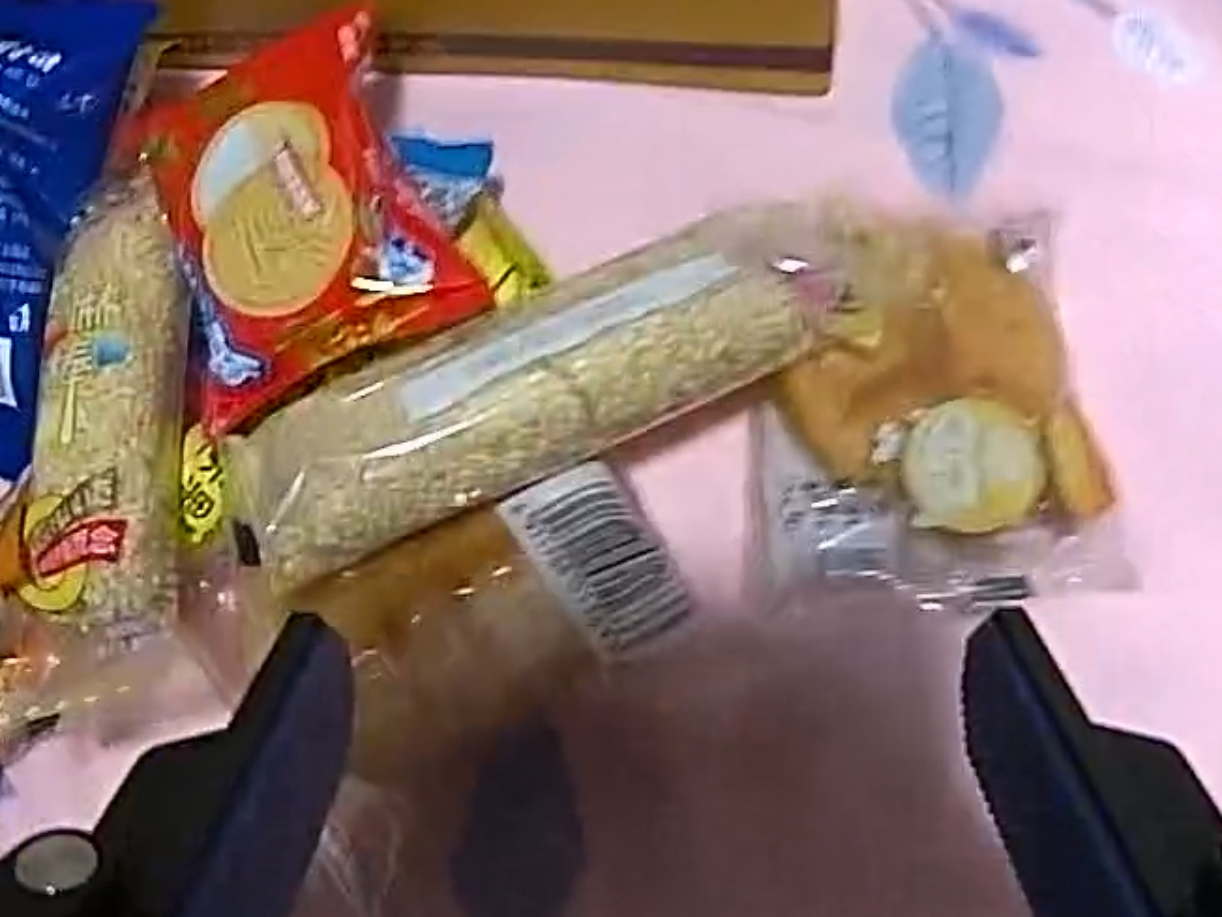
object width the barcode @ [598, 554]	1.9 cm.
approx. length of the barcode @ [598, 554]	3.3 cm.
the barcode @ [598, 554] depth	18.7 cm.
